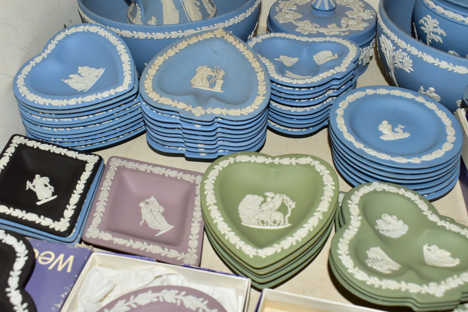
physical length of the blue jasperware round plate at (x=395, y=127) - 11.6 centimeters
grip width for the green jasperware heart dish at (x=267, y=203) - 10.8 centimeters
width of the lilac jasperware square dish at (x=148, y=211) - 9.2 centimeters
